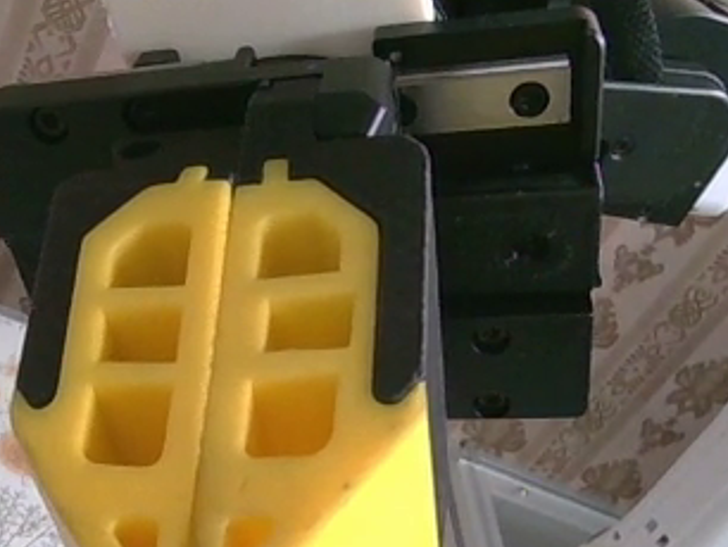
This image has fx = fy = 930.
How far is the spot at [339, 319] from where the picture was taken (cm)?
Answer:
roughly 11.2 cm
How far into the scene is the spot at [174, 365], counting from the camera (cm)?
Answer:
roughly 10.9 cm
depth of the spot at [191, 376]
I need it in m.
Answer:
roughly 0.107 m
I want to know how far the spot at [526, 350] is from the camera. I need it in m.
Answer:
roughly 0.162 m
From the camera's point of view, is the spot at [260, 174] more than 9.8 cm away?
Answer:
yes
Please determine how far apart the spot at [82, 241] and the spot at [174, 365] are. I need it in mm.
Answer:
roughly 25 mm
